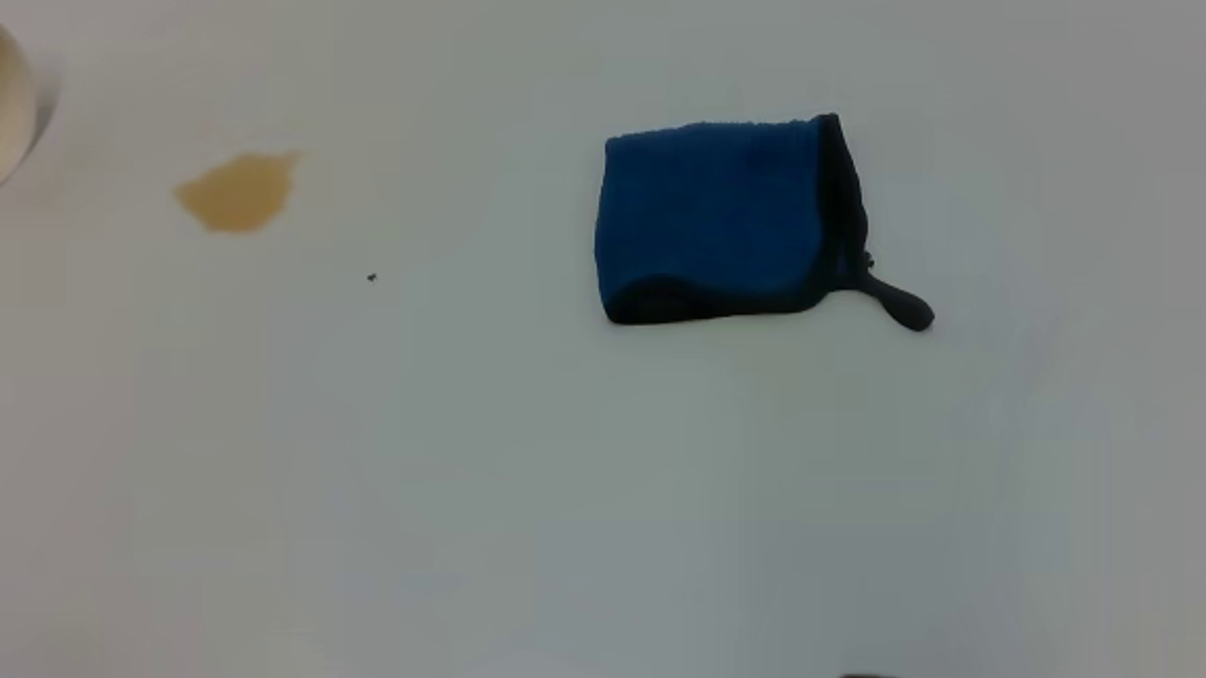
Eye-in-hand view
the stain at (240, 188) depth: 63.5 centimetres.
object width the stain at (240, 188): 5.2 centimetres.
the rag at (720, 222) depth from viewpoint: 59.2 centimetres.
